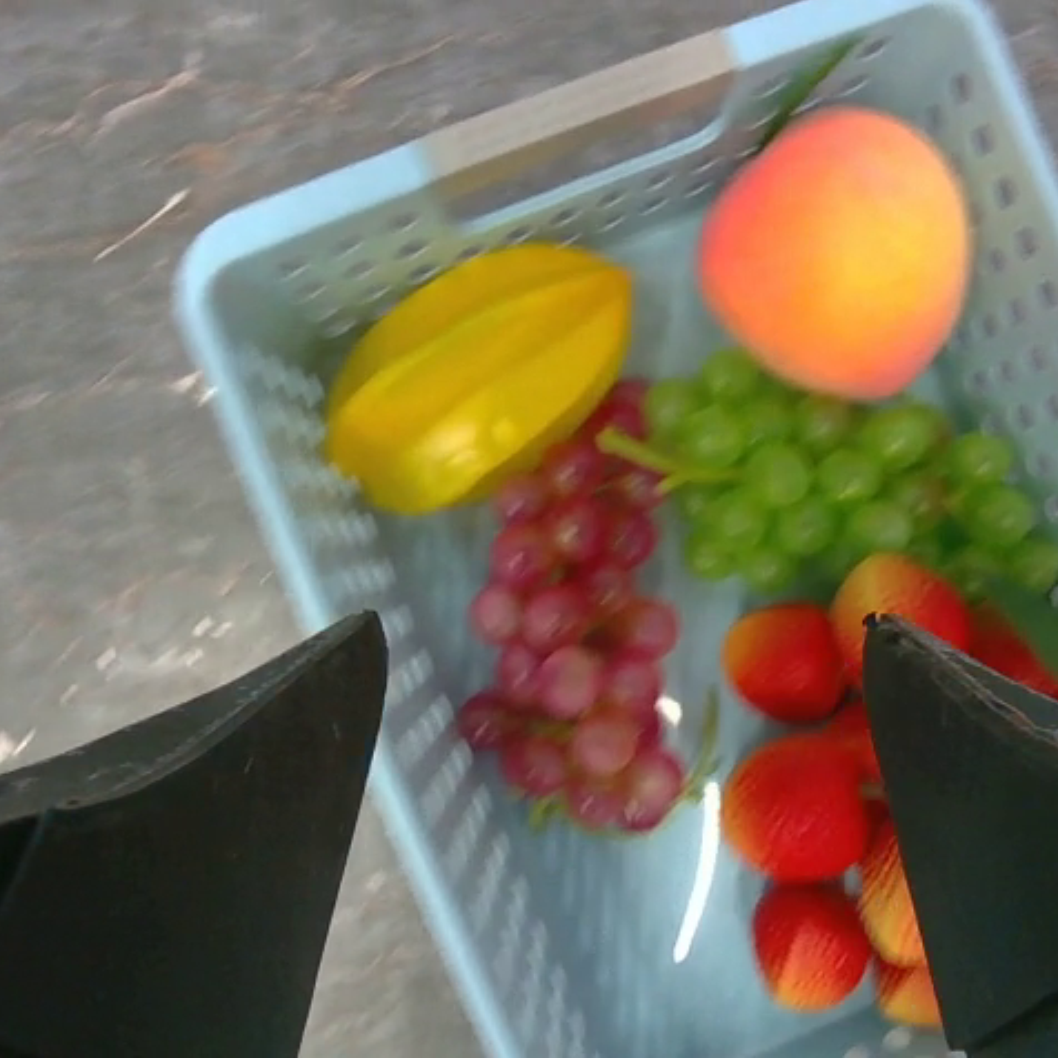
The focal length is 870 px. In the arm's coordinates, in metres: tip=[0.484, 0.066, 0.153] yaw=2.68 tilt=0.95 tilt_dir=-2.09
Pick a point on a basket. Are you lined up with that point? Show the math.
Basket: pixel (603, 947)
Going straight down, the gripper lands at: (593, 605)
Error right in the image ~ 0.005 m
Error up in the image ~ -0.113 m
Image right, in the arm's axes = (cos(yaw), sin(yaw)) = (cos(2.68), sin(2.68)) = (-0.895, 0.445)
Image up, in the arm's axes = (-sin(yaw), cos(yaw)) = (-0.445, -0.895)
Move = error right * image right + error up * image up = 0.005 * (-0.895, 0.445) + (-0.113) * (-0.445, -0.895) = (0.046, 0.103) m
New position = tip + move = (0.484, 0.066) + (0.046, 0.103) = (0.530, 0.169) m
Distance to move = sqrt(0.046**2 + 0.103**2) = 0.113 m
Lined up (within 0.02 m)? 0.113 >= 0.02, so no
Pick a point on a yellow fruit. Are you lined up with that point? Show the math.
Yellow fruit: pixel (494, 358)
Going straight down, the gripper lands at: (593, 605)
Error right in the image ~ -0.028 m
Error up in the image ~ 0.064 m
Image right, in the arm's axes = (cos(yaw), sin(yaw)) = (cos(2.68), sin(2.68)) = (-0.895, 0.445)
Image up, in the arm's axes = (-sin(yaw), cos(yaw)) = (-0.445, -0.895)
Move = error right * image right + error up * image up = -0.028 * (-0.895, 0.445) + 0.064 * (-0.445, -0.895) = (-0.003, -0.070) m
New position = tip + move = (0.484, 0.066) + (-0.003, -0.070) = (0.481, -0.004) m
Distance to move = sqrt((-0.003)**2 + (-0.070)**2) = 0.070 m
Lined up (within 0.02 m)? 0.070 >= 0.02, so no
